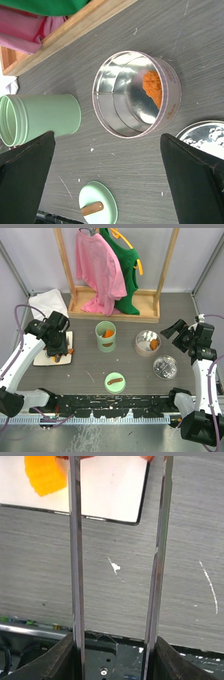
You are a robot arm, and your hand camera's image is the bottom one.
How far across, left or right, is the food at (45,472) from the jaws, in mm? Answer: left 59
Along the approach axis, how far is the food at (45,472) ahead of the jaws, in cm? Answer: 15
